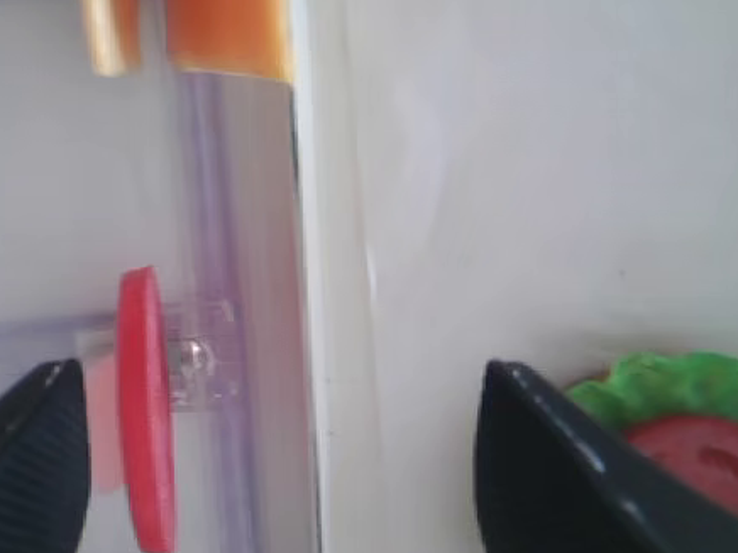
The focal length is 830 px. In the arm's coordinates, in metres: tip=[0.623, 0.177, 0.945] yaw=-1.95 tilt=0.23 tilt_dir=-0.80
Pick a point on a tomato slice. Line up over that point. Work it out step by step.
Tomato slice: pixel (721, 459)
Where the gripper would land: (232, 208)
Offset right in the image ≈ 0.162 m
Offset up in the image ≈ -0.086 m
Image right, in the arm's axes = (cos(yaw), sin(yaw)) = (cos(-1.95), sin(-1.95)) = (-0.370, -0.929)
Image up, in the arm's axes = (-sin(yaw), cos(yaw)) = (0.929, -0.370)
Move = offset right × image right + offset up × image up = 0.162 × (-0.370, -0.929) + (-0.086) × (0.929, -0.370) = (-0.140, -0.119) m
Target = tip + move = (0.623, 0.177) + (-0.140, -0.119) = (0.483, 0.058) m
Distance to move = √((-0.140)² + (-0.119)²) = 0.184 m
Lined up before moving (within 0.02 m)? 0.184 ≥ 0.02, so no
